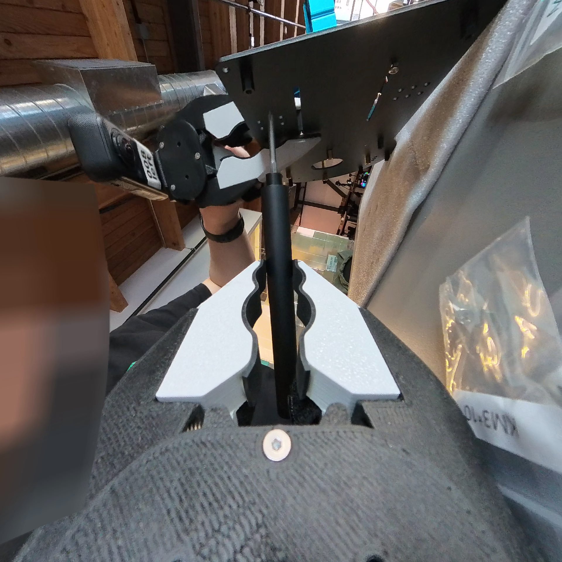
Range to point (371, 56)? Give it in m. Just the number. 0.121
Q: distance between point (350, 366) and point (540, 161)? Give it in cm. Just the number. 7.7
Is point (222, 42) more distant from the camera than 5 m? No.
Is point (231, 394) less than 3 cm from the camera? No.
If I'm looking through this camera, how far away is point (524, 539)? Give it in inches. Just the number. 1.6
